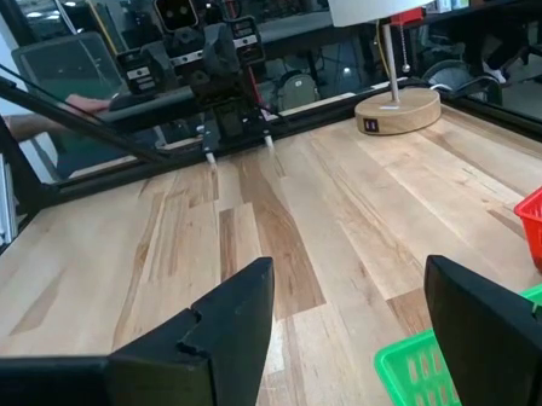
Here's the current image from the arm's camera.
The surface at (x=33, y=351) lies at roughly 0.378m from the camera.
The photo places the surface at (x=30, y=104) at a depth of 0.652m.
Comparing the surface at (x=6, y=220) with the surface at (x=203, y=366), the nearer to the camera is the surface at (x=203, y=366).
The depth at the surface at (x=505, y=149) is 0.458m.
